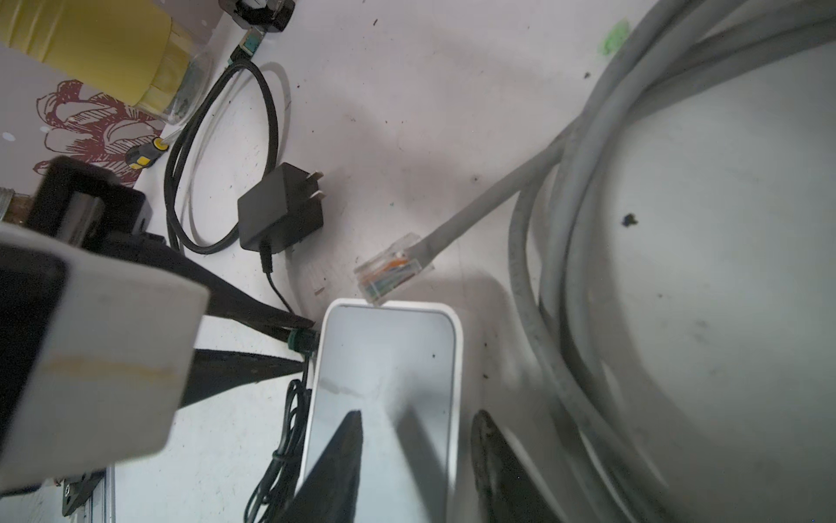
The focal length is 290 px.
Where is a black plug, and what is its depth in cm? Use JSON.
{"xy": [280, 208], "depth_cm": 16.7}
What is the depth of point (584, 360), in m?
0.084
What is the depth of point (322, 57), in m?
0.226
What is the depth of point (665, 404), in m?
0.084
